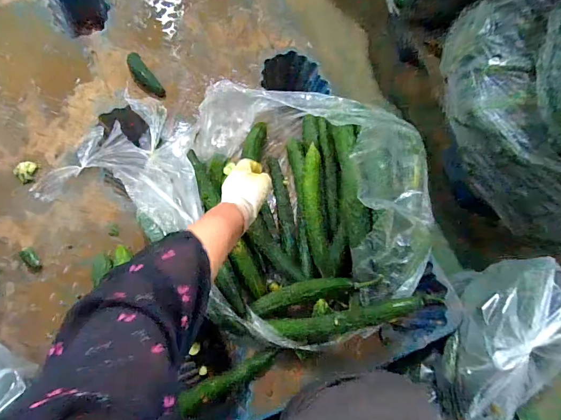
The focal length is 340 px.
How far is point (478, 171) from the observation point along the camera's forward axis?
2.570 feet

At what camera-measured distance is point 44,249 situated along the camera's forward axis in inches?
25.29

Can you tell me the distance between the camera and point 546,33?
627 mm

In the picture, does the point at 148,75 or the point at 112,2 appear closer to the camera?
the point at 148,75

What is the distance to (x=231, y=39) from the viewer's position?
87.7cm

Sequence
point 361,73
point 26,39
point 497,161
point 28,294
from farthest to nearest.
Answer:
point 361,73
point 26,39
point 497,161
point 28,294

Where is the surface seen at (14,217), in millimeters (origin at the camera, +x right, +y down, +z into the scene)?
(-550, 16, 646)

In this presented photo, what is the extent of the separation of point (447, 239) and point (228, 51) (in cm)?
71.0

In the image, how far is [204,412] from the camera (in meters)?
0.544

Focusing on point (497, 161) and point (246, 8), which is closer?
point (497, 161)

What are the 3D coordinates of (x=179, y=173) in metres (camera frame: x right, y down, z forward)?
(-0.192, -0.068, 0.627)

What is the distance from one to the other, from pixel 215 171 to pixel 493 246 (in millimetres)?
606

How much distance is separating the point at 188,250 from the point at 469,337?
1.786 feet

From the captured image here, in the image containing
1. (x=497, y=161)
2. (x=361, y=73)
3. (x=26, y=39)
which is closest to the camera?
(x=497, y=161)

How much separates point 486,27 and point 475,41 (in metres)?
0.030

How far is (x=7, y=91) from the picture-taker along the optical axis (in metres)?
0.750

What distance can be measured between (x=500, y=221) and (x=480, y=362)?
11.44 inches

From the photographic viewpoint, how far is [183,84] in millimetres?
798

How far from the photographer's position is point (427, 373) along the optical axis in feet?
2.336

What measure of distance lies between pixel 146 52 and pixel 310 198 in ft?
1.795

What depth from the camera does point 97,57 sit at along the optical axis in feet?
2.637

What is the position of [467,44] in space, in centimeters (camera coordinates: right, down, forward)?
(36.2, -32.4, 75.3)

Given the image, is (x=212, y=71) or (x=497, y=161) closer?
(x=497, y=161)
